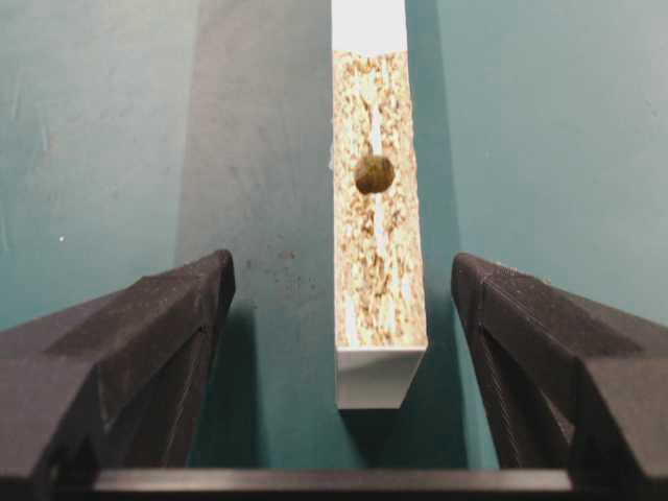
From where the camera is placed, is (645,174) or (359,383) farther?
(645,174)

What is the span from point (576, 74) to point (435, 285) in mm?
86

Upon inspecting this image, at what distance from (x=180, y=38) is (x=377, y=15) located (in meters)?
0.09

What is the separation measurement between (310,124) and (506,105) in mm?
60

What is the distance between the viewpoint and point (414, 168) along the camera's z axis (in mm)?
129

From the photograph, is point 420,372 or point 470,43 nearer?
point 420,372

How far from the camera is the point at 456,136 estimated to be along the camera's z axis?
19.9cm

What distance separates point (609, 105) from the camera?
20.2 centimetres

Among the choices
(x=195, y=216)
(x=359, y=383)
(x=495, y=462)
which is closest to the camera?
(x=359, y=383)

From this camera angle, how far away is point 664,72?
207 mm

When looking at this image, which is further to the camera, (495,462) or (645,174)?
(645,174)

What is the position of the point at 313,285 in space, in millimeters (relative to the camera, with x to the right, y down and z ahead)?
(-2, 11, 180)

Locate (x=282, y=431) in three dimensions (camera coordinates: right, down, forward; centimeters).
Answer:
(-1.0, 4.6, 16.4)

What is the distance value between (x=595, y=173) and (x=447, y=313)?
63 mm

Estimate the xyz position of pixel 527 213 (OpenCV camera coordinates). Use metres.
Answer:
(0.058, -0.009, 0.188)

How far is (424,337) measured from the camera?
0.376ft

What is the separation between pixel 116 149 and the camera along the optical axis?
0.20 metres

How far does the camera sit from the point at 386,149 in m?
0.13

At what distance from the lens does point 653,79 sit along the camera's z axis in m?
0.21

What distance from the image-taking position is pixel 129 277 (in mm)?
183

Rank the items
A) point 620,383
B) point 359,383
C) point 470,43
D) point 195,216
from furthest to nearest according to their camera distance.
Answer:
1. point 470,43
2. point 195,216
3. point 359,383
4. point 620,383

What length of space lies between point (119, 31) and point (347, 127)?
12.1 cm

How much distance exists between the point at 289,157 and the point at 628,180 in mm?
99
